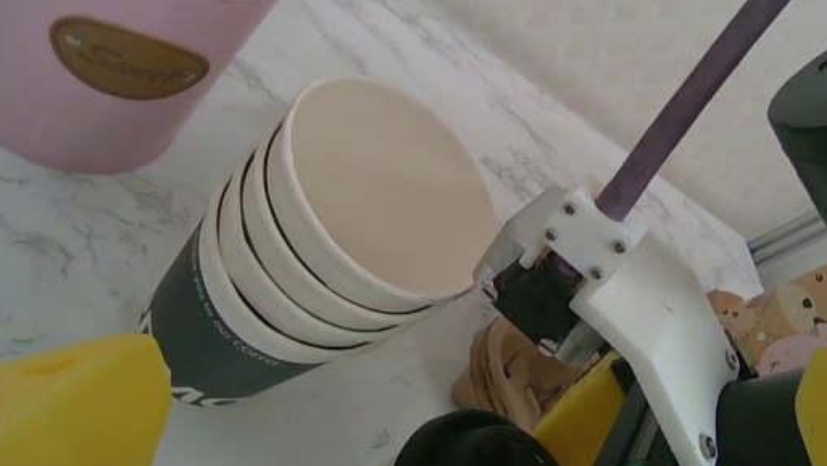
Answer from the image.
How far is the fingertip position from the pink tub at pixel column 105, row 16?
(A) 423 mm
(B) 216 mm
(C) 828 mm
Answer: (B)
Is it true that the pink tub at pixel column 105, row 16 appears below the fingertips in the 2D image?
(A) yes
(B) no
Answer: (B)
